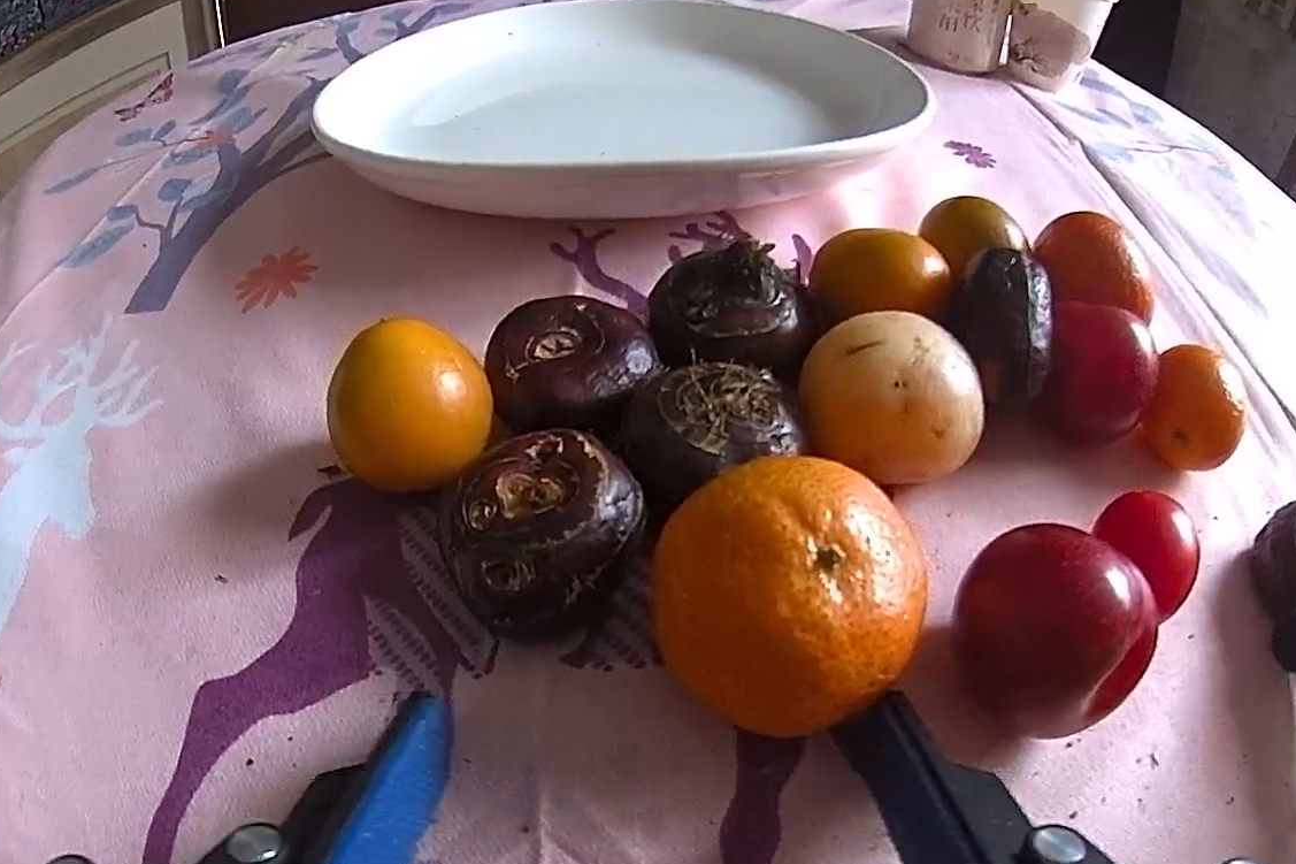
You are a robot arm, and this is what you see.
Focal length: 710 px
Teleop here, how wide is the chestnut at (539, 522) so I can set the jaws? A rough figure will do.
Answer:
approximately 4 centimeters
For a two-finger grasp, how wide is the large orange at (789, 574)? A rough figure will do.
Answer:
approximately 4 centimeters
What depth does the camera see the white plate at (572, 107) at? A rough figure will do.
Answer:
approximately 28 centimeters
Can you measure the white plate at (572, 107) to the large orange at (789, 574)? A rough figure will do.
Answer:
approximately 27 centimeters
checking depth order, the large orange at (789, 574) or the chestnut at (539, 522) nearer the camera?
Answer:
the large orange
